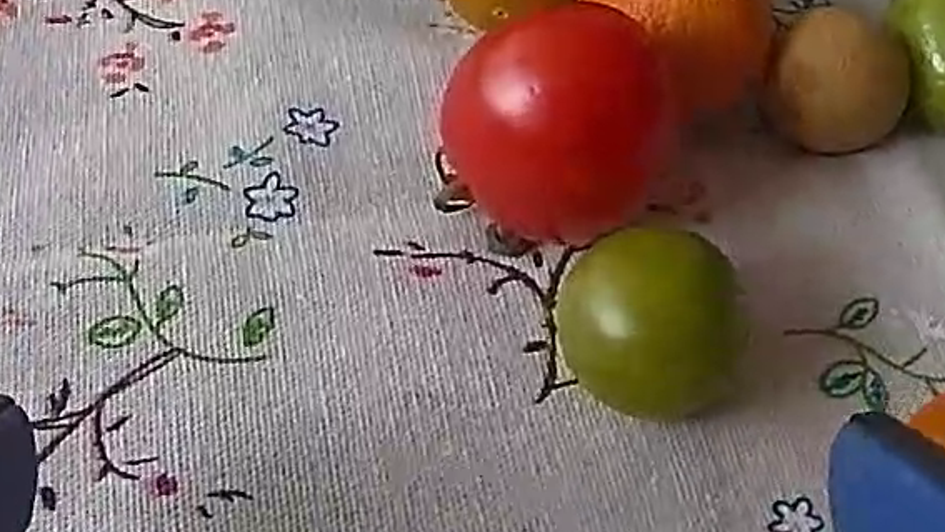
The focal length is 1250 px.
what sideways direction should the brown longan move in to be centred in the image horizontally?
Left
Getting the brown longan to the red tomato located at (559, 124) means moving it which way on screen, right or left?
Left
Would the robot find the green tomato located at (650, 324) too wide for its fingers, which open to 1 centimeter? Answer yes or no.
Yes
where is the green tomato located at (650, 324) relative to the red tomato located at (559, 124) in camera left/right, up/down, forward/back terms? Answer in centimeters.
1.1 centimeters right; 2.7 centimeters down; 1.5 centimeters back
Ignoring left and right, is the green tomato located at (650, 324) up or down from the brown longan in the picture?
Down
